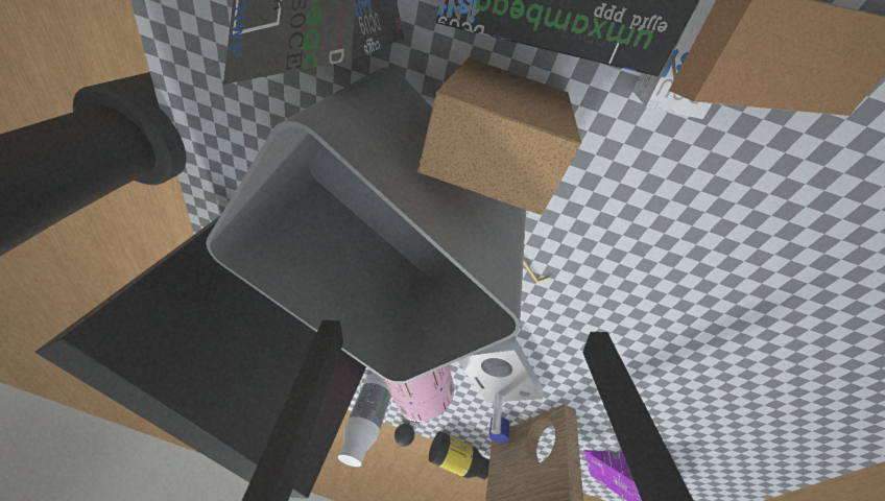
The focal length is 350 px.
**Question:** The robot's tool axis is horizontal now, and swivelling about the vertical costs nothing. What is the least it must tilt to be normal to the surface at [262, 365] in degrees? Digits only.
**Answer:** 0

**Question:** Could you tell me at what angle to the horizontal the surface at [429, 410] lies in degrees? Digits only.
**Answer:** 29

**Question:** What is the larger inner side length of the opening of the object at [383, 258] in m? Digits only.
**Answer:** 0.16

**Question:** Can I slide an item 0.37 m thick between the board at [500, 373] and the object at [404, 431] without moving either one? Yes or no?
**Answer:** no

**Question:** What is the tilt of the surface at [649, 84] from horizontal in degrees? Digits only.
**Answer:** 90

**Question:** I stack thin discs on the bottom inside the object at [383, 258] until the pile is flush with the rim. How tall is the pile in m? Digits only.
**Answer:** 0.12

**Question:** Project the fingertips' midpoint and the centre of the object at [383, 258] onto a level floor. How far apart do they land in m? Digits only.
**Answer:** 0.08

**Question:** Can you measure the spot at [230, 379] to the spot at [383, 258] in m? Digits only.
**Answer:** 0.16

